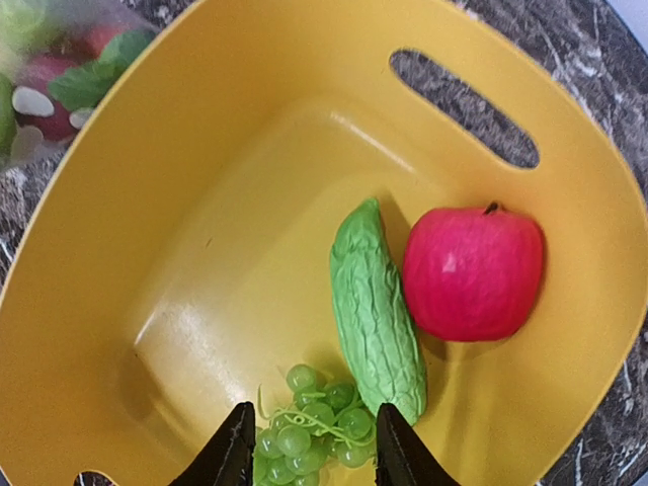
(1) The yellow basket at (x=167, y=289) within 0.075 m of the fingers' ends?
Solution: No.
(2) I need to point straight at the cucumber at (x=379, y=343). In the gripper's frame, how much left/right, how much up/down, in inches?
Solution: 1.2 in to the right / 1.2 in down.
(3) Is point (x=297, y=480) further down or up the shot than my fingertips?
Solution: Down.
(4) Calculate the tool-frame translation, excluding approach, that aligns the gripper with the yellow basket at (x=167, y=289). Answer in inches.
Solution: 4.0 in to the left / 1.4 in down.
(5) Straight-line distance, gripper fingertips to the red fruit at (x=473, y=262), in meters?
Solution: About 0.093 m.
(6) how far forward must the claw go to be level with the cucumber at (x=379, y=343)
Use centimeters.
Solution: About 6.7 cm.
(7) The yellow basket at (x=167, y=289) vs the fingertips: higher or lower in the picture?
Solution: Higher.
